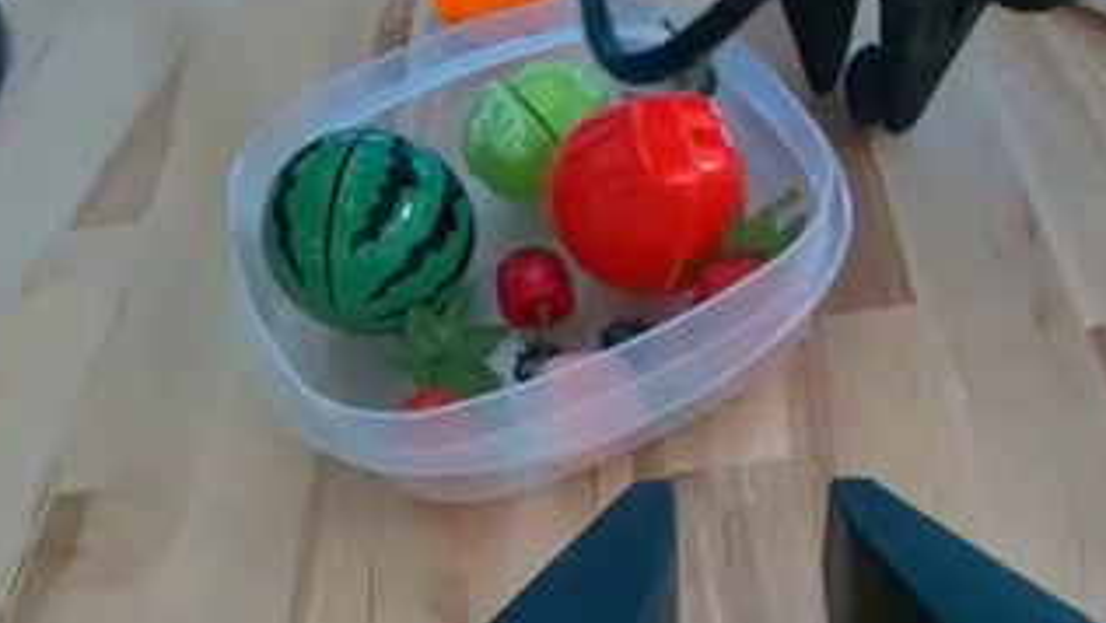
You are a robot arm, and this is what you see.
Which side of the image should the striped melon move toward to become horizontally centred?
right
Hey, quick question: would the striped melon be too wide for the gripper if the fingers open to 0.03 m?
yes
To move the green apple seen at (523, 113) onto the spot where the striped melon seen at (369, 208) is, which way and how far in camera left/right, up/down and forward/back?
left by 0.037 m / down by 0.032 m / back by 0.032 m
